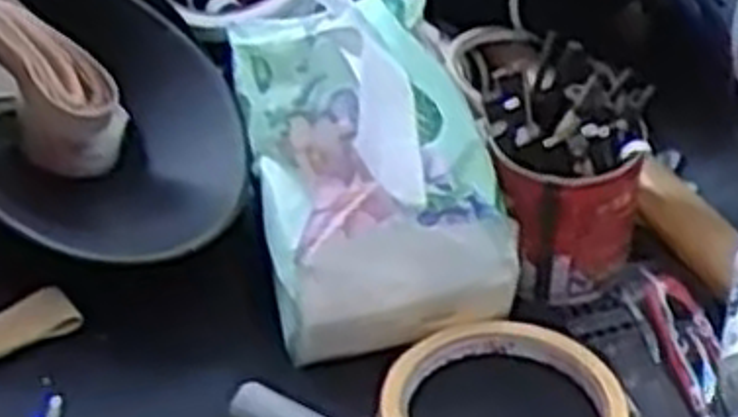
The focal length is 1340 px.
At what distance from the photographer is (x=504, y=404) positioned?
0.537 m

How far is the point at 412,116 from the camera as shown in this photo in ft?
1.686

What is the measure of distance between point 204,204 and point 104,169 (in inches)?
3.38

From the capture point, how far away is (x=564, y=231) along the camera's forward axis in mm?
547

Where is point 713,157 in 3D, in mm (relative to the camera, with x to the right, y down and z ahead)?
(154, -23, 596)

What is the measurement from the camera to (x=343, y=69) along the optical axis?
0.530 metres

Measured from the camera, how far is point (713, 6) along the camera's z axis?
57.0cm

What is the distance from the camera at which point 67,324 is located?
556 mm

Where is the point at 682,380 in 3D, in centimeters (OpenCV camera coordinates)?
(12.5, 6.9, 52.7)

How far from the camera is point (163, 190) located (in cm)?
59.9

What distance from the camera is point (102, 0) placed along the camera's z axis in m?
0.662

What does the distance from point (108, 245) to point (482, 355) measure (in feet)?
0.522

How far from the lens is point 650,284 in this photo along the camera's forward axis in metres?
0.553

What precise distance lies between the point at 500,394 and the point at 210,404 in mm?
116

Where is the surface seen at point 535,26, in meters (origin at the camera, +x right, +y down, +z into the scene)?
(0.081, -0.088, 0.655)

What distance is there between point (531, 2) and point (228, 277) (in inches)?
7.83

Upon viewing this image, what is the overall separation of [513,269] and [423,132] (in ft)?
0.223
